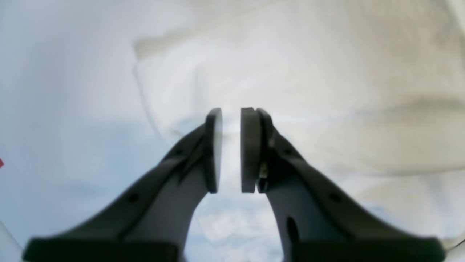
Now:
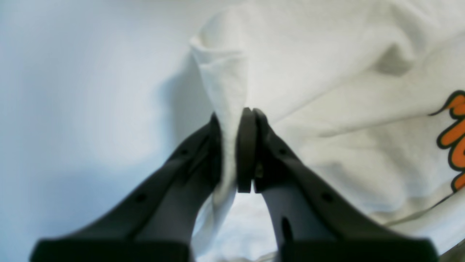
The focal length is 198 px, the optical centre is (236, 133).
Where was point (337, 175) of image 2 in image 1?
hidden
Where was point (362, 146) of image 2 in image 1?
[381, 188]
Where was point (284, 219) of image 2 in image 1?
on the gripper
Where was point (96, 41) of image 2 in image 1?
[123, 66]
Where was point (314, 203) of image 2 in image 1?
on the gripper
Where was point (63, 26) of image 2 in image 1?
[94, 50]
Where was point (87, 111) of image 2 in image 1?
[118, 126]
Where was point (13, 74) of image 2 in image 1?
[55, 88]
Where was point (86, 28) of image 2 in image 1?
[114, 54]
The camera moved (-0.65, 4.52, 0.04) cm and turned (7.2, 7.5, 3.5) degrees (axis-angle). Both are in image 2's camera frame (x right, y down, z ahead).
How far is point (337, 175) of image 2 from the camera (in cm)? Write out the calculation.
In image 1: hidden, so can't triangulate
Depth: about 17.0 cm
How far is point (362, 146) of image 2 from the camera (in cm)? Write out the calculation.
In image 1: (381, 188)
Lens distortion: small
With the camera's turn undone = (381, 188) rotated by (-7.2, -7.5, -3.5) degrees = (353, 202)
Shift in y = 202 - 146 = 56 px
Pixels from centre = 202 - 133 = 69 px
Depth = (focal length * move down - pixels from centre * move ahead) / shift = (198 * 4.52 - 69 * 0.04) / 56 = (894.96 - 2.76) / 56 = 892.2 / 56 = 15.9 cm
